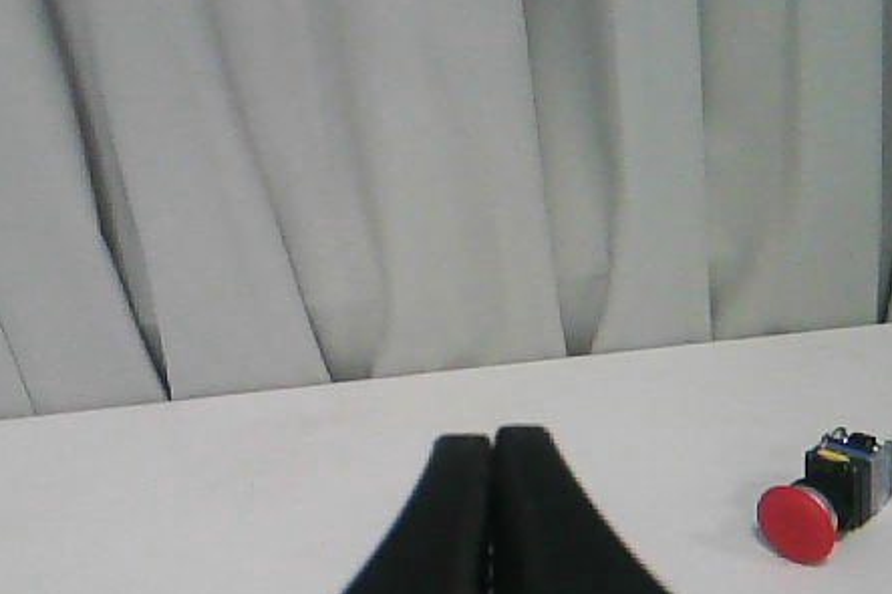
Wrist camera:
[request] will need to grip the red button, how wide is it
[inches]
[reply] Somewhere near 1.5 inches.
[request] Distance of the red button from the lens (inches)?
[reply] It's about 18.8 inches away.
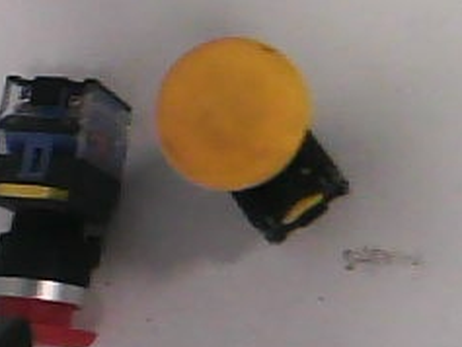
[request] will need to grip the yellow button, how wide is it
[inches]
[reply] Somewhere near 1.5 inches.
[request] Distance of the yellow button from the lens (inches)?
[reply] It's about 9.2 inches away.
